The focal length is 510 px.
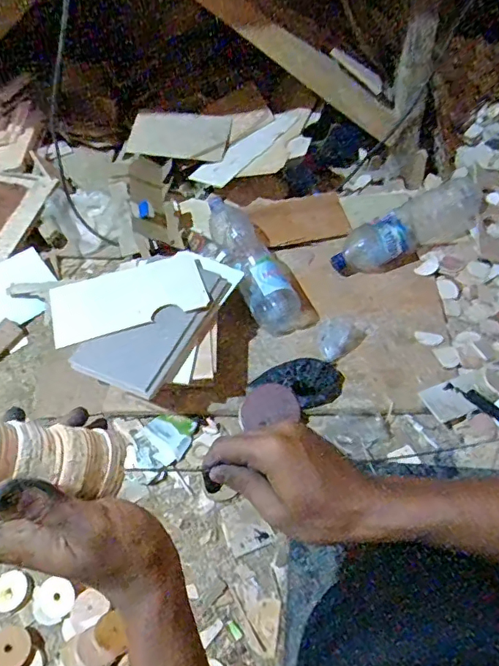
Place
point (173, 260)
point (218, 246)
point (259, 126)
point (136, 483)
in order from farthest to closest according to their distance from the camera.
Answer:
point (259, 126) > point (218, 246) > point (173, 260) > point (136, 483)

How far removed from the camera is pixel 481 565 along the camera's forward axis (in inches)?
13.66

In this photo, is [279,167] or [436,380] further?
[279,167]

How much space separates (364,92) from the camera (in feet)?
3.24

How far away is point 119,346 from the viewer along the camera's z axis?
77.5cm

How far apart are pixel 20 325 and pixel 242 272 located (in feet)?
1.52

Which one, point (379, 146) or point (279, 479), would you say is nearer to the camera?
point (279, 479)

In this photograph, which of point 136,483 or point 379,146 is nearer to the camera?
point 136,483

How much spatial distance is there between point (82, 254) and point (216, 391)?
0.47 meters

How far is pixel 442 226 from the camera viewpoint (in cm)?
104.0

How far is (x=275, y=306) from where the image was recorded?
2.966 feet

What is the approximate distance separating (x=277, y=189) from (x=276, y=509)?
85.9cm

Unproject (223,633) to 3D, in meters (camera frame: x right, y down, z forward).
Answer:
(-0.034, 0.392, 0.660)

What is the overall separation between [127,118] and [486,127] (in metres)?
0.82

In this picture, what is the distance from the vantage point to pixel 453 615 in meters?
0.35

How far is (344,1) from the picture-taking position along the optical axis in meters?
0.86

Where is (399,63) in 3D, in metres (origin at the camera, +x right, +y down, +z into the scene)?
(0.278, -0.498, 0.933)

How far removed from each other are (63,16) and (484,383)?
1.16 meters

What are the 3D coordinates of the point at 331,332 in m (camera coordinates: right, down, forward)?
(0.145, -0.001, 0.896)

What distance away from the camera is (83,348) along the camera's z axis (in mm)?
776

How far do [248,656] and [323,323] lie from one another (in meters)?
0.53

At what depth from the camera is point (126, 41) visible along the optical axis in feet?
3.69

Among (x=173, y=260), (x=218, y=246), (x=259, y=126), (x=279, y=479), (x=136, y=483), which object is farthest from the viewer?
(x=259, y=126)
